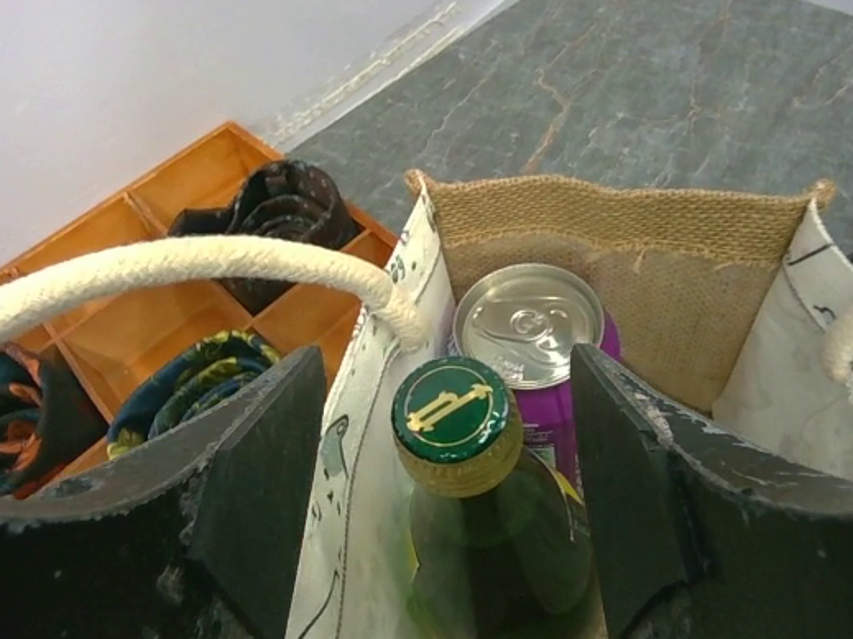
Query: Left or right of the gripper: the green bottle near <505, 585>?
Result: right
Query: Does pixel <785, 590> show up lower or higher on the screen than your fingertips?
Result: lower
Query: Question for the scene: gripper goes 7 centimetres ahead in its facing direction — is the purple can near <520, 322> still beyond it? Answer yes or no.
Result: no
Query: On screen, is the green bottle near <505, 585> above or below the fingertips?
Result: below
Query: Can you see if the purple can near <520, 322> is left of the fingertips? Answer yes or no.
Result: no
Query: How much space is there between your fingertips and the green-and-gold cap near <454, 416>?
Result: 0.015 metres
